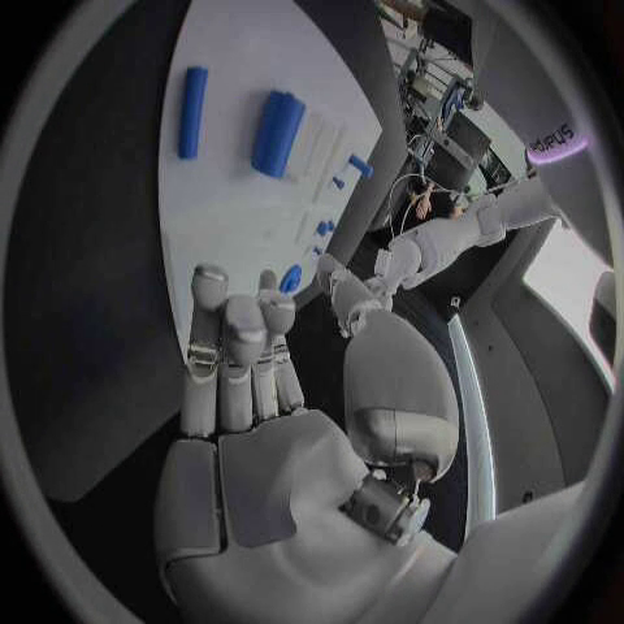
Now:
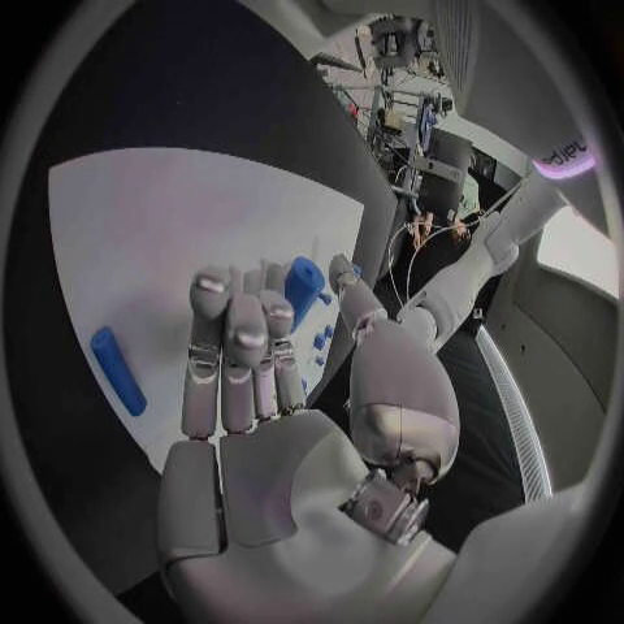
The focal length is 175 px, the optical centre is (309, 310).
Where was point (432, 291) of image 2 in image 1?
[423, 233]
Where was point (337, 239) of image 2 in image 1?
[358, 137]
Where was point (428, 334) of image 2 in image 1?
[412, 260]
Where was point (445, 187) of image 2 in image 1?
[454, 168]
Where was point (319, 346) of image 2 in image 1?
[321, 232]
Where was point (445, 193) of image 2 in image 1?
[453, 173]
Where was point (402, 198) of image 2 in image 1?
[412, 158]
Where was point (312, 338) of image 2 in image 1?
[316, 224]
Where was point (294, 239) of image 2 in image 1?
[331, 111]
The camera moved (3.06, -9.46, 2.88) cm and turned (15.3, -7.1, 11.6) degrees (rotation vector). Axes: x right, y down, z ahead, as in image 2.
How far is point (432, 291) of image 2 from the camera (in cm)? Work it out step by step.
Match in image 1: (423, 233)
Lens distortion: too large to triangulate
Estimated depth ≈ 35.5 cm
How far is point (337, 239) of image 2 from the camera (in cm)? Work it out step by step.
Match in image 1: (358, 137)
Lens distortion: too large to triangulate
Estimated depth ≈ 26.5 cm
